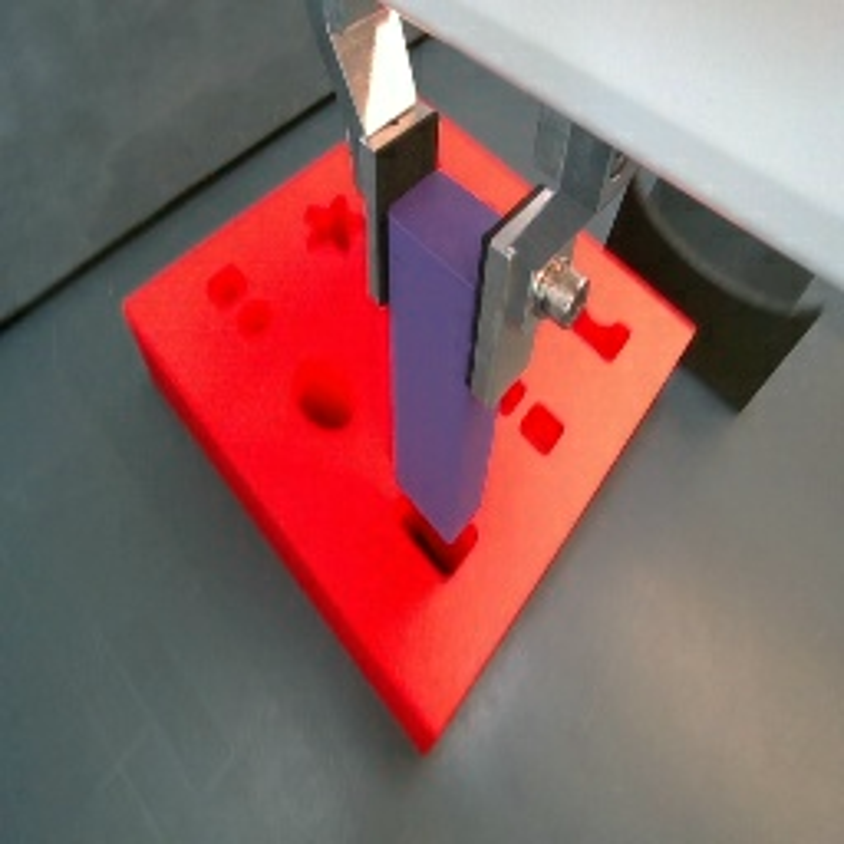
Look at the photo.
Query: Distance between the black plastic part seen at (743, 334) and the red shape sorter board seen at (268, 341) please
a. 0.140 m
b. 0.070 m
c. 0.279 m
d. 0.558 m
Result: c
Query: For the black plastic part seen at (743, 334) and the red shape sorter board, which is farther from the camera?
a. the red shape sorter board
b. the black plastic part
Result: b
